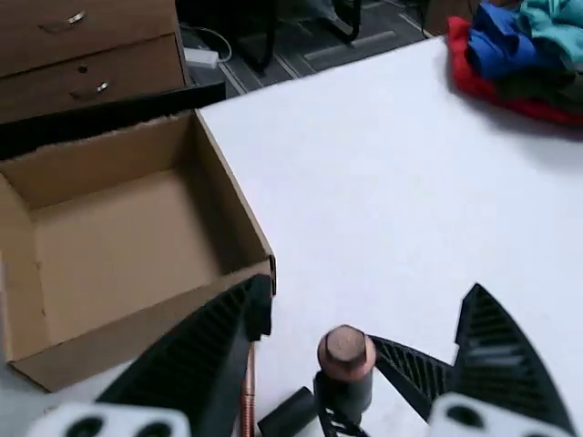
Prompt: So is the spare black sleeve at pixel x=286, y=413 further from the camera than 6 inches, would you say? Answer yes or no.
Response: yes

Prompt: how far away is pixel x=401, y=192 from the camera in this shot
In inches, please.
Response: That's 14.2 inches.

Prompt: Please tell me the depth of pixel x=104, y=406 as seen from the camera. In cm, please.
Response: Somewhere near 7.5 centimetres.

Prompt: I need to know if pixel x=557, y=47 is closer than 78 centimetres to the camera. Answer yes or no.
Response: yes

